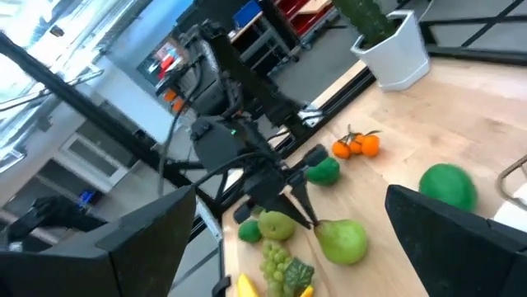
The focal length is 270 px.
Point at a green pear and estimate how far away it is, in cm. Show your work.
Location: (277, 225)
Edges: (258, 226), (295, 226)
Apparent size = 295 − 258 = 37 px
Real size ≈ 7.8 cm
Distance from the camera = focal length × real size / apparent size = 270 × 7.8 / 37 = 56.9 cm
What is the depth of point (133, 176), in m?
5.206
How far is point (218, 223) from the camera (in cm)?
81.4
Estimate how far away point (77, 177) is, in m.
4.971
